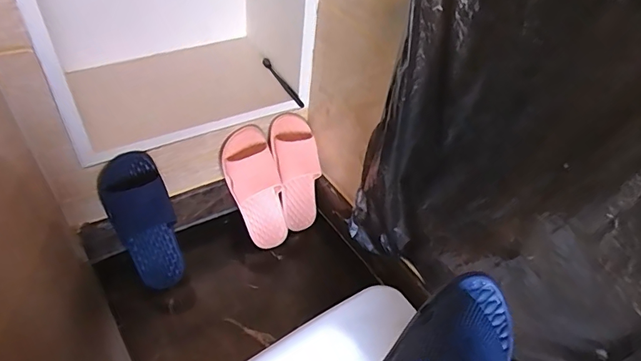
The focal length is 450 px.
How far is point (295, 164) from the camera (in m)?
0.951
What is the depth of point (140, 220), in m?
0.841
